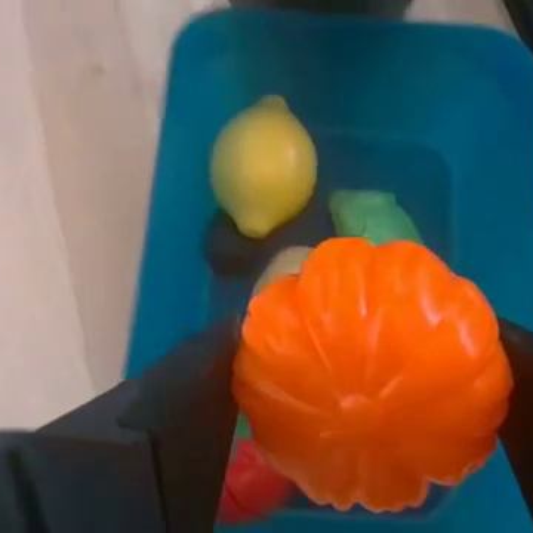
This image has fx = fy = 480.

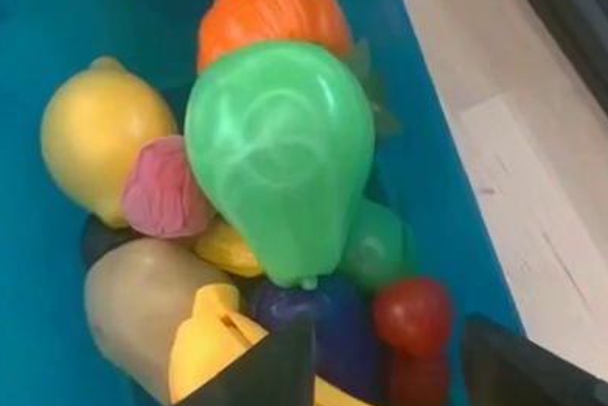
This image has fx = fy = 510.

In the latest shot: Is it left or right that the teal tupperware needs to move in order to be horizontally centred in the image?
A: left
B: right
B
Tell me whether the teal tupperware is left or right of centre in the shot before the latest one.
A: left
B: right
B
